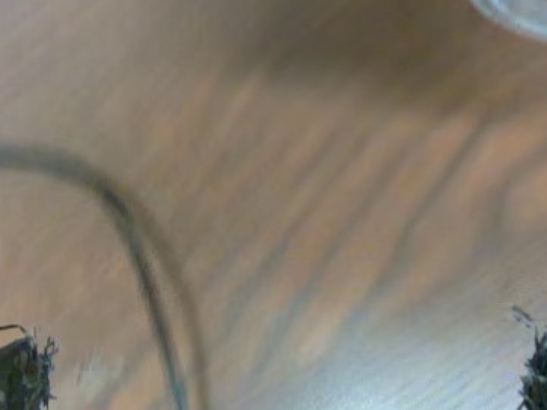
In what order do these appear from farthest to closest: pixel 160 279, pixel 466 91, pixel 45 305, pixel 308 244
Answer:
pixel 45 305 > pixel 160 279 > pixel 308 244 > pixel 466 91

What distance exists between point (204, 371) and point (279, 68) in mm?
143

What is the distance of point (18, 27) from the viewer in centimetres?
25.7

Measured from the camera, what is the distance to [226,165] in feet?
0.733

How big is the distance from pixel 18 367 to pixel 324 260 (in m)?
0.141

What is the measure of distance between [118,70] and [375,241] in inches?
5.84

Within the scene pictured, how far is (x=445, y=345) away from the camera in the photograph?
197 mm

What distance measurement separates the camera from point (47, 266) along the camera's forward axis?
25.4cm

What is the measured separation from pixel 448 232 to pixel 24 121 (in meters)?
0.217

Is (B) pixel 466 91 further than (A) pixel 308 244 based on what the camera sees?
No

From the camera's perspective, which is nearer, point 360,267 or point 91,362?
point 360,267

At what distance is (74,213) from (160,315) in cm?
6.9

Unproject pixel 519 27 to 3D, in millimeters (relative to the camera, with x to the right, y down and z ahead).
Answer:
(94, -68, 186)

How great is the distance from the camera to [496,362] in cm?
19.1

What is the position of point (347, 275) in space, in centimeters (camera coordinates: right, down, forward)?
(3.2, 3.0, 20.8)

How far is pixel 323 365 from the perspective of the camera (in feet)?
0.696

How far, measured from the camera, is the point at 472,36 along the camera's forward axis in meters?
0.191

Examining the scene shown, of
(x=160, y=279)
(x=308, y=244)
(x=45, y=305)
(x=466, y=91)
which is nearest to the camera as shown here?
(x=466, y=91)

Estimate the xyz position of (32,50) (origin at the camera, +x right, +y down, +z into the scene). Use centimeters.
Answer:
(-12.6, -8.1, 25.4)

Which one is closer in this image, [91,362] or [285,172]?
[285,172]

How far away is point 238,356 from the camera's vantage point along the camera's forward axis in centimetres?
22.4

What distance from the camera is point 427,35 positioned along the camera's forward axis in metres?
0.196

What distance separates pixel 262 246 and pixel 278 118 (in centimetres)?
5.7
